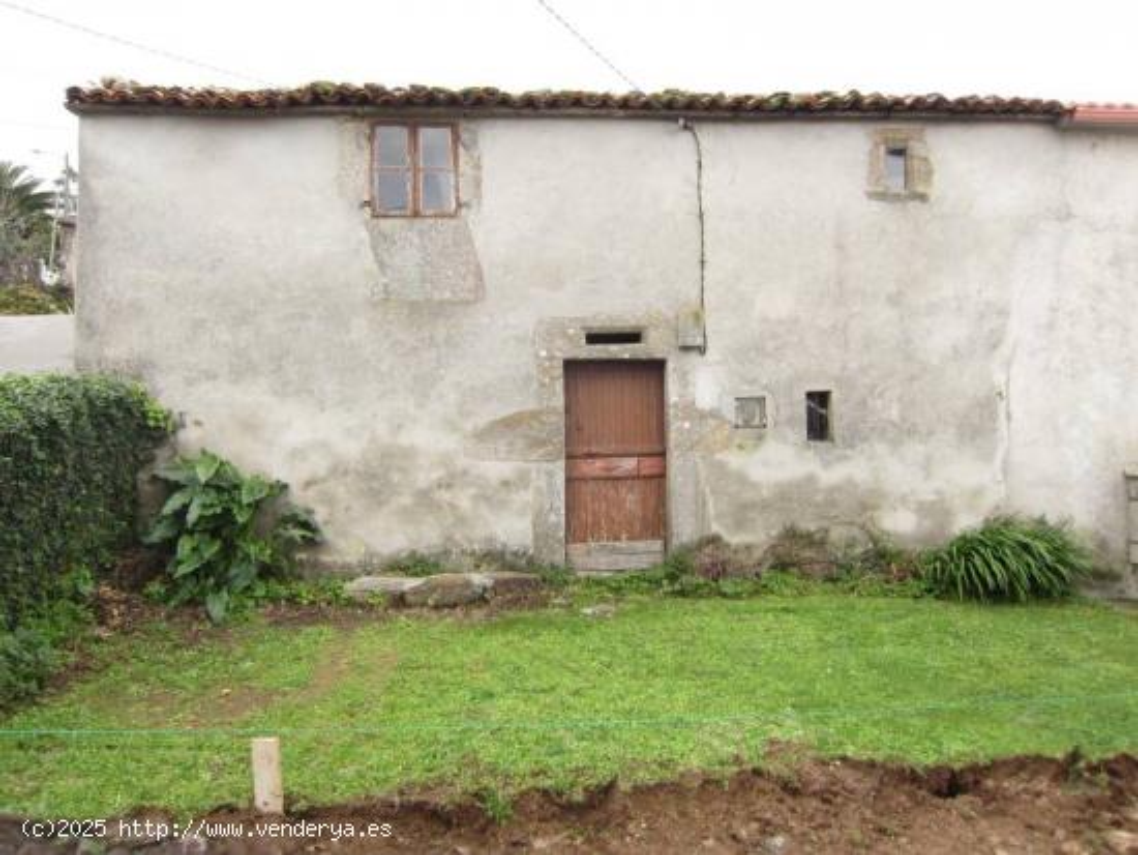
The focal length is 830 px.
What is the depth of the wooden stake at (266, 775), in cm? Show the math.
Edge pixels: (264, 736), (269, 814)
Physical size ~ 36.2 cm
Apparent size = sqrt((269 - 264)**2 + (814 - 736)**2) = 78 px
Distance = focal length * physical size / apparent size = 830 * 36.2 / 78 = 385.2 cm
